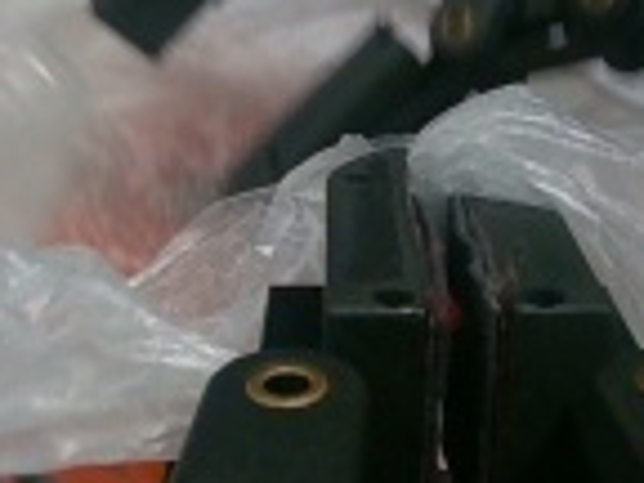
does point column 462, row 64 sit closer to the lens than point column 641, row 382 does No.
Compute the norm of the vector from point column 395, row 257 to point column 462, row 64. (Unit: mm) Roughly 71 millimetres.
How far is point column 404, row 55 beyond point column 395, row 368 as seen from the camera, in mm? Roughly 80 millimetres.
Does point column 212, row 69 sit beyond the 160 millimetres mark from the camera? Yes.
